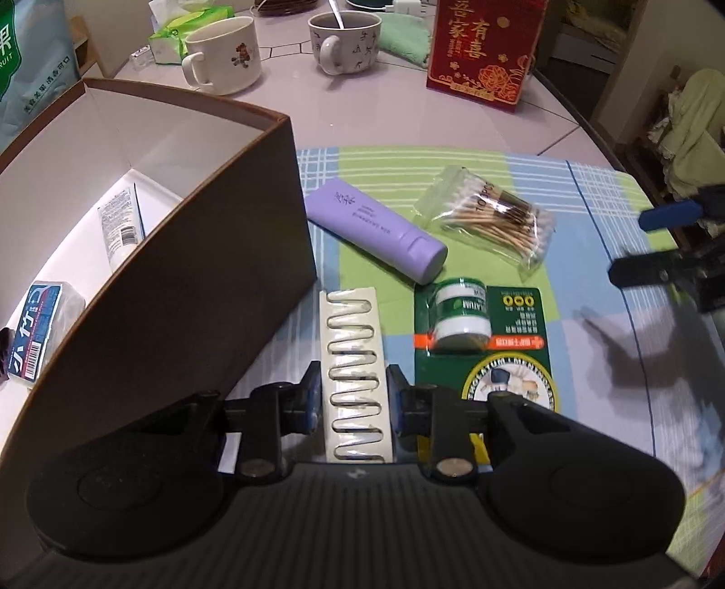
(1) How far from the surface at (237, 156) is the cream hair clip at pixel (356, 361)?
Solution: 9.7 cm.
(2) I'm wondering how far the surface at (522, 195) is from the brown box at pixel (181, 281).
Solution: 25.8 cm.
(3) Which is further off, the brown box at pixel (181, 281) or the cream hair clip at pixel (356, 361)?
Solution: The cream hair clip.
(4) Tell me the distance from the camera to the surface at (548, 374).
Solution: 18.1 cm.
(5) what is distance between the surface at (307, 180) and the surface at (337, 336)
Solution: 15.1 cm.
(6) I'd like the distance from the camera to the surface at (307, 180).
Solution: 25.5 cm.
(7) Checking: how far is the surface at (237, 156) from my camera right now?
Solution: 10.0 cm.
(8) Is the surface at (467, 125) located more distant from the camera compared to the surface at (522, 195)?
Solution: Yes.
